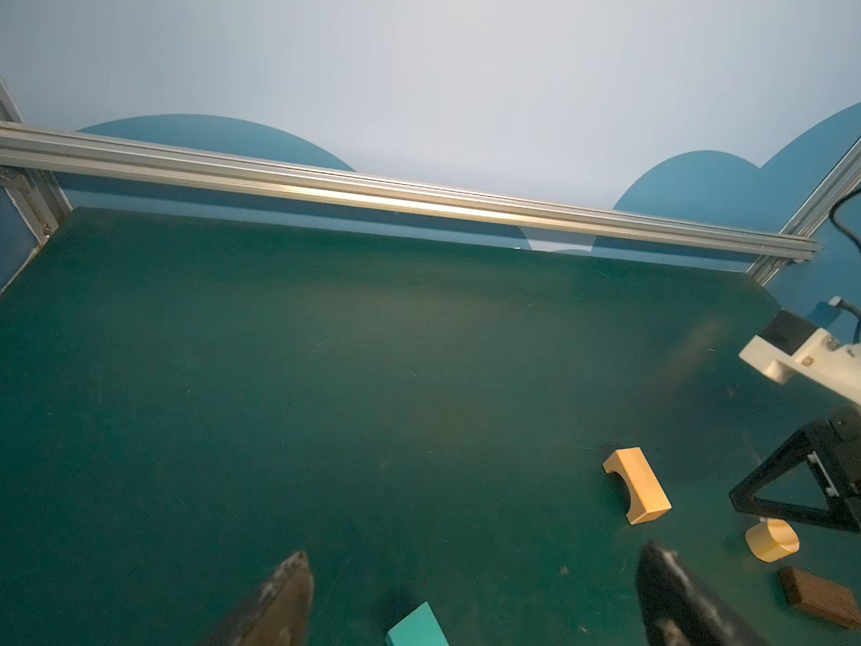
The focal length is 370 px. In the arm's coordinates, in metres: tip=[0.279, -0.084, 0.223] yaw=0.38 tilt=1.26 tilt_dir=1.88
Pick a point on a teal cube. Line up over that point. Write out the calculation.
Teal cube: at (414, 625)
Where the gripper would land: below the picture
Gap right in the picture ≈ 0.009 m
Gap up in the picture ≈ 0.020 m
Picture right, in the arm's axes = (cos(yaw), sin(yaw)) = (cos(0.38), sin(0.38)) = (0.929, 0.371)
Picture up, in the arm's axes = (-sin(yaw), cos(yaw)) = (-0.371, 0.929)
Move = gap right · picture right + gap up · picture up = 0.009 · (0.929, 0.371) + 0.020 · (-0.371, 0.929) = (0.001, 0.022) m
Target = tip + move = (0.279, -0.084) + (0.001, 0.022) = (0.280, -0.062) m
Distance to move = √(0.001² + 0.022²) = 0.022 m
Already lined up (within 0.02 m)? 0.022 ≥ 0.02, so no
